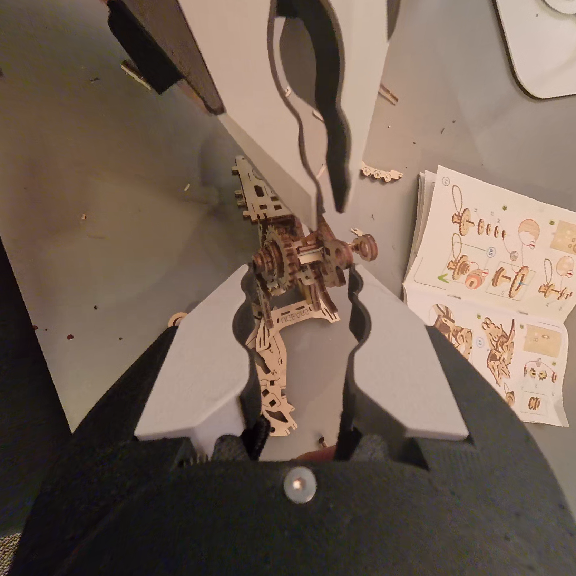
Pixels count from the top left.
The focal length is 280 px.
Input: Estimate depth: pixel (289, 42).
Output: Around 12.1 centimetres.
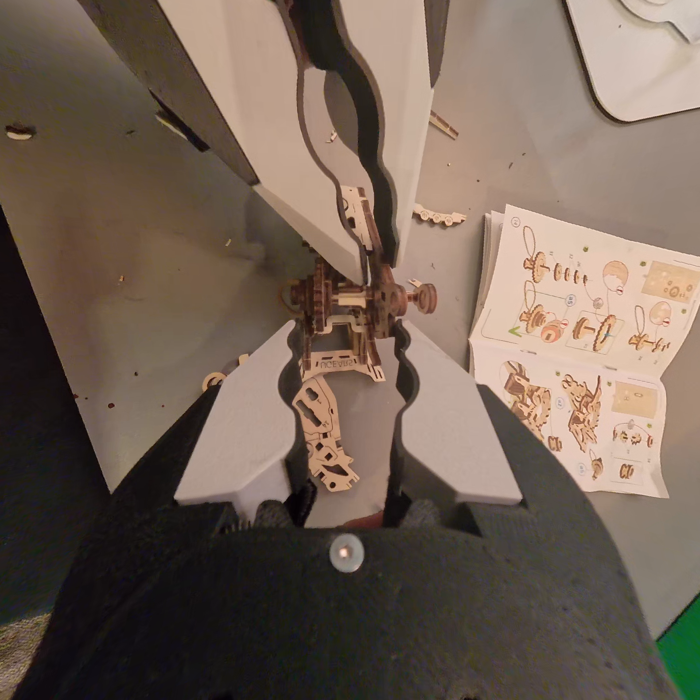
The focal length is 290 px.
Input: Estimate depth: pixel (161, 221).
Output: Around 15.8 centimetres.
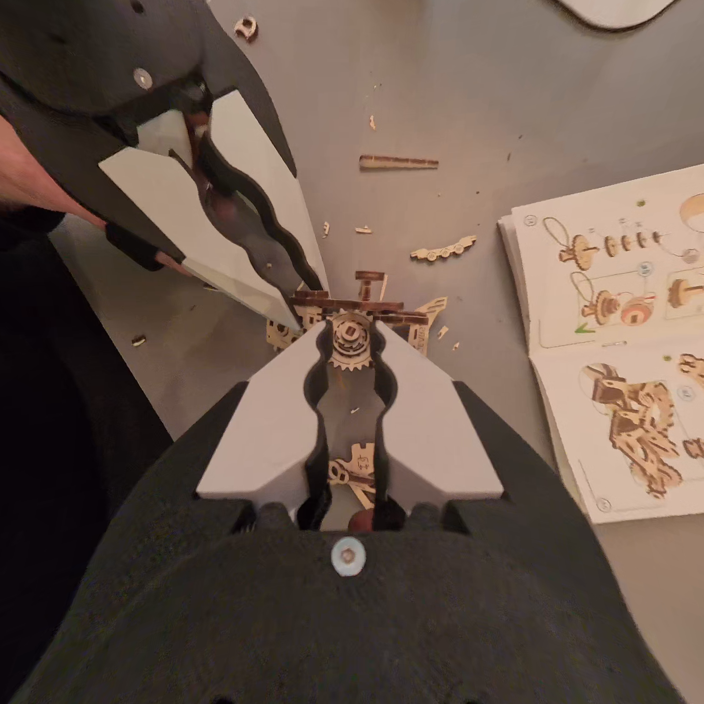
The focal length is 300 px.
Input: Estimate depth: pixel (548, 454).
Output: Around 17.0 centimetres.
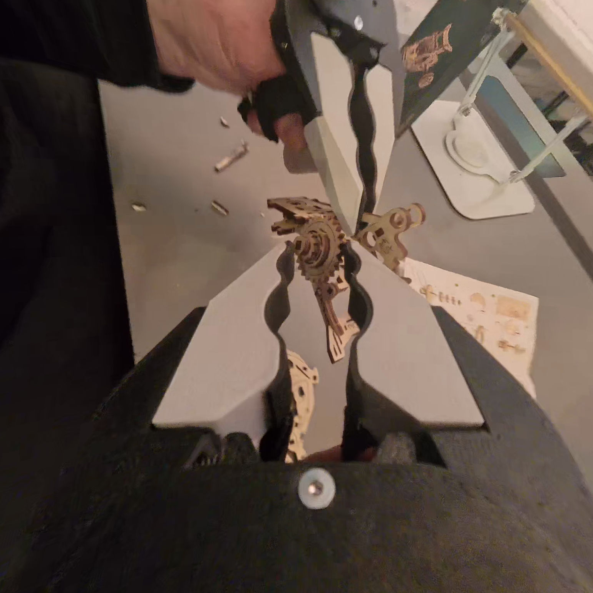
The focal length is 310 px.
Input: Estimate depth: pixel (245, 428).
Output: Around 7.0 centimetres.
